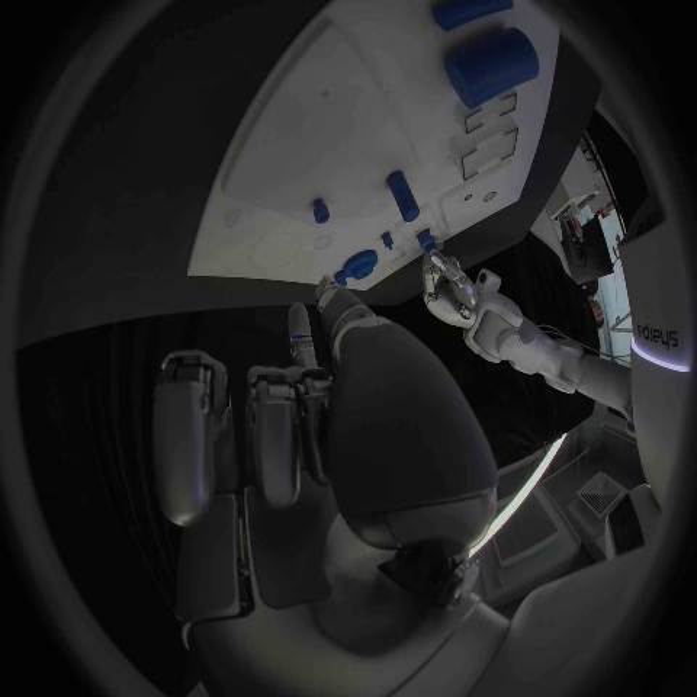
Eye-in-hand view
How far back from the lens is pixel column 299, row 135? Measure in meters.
The depth is 0.090 m.
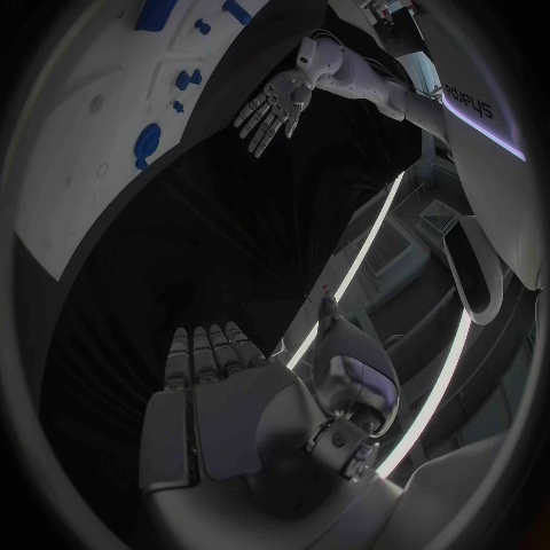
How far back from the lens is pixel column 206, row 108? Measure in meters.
The depth is 0.269 m.
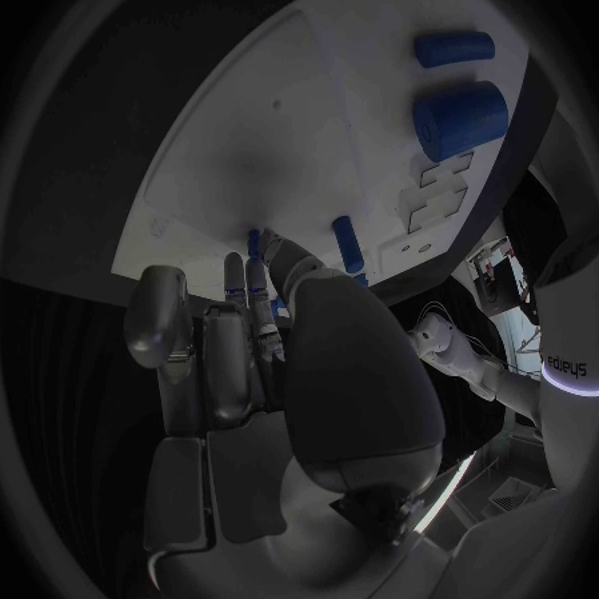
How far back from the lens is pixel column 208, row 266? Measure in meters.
The depth is 0.171 m.
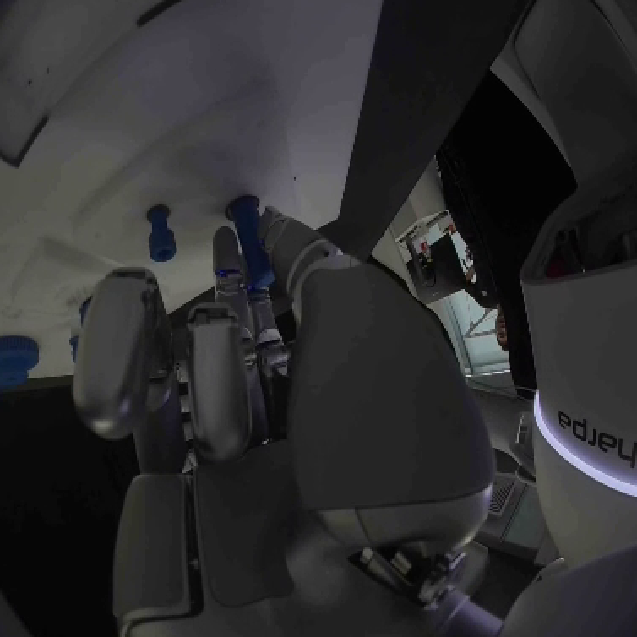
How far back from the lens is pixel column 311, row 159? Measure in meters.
The depth is 0.134 m.
